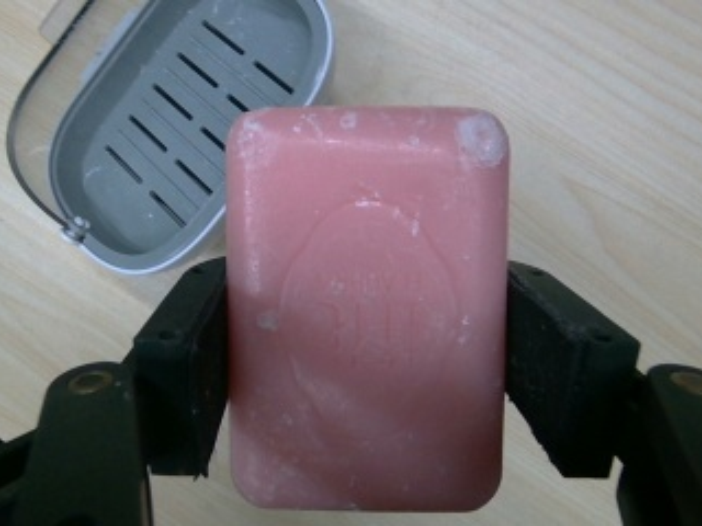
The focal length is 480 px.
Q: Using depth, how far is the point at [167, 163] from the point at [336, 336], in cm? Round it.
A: 14 centimeters
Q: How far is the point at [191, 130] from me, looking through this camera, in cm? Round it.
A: 19 centimeters
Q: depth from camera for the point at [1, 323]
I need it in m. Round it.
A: 0.23 meters
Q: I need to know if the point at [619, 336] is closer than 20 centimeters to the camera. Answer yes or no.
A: Yes
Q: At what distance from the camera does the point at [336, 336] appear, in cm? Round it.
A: 8 centimeters
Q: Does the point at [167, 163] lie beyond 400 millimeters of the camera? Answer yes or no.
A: No
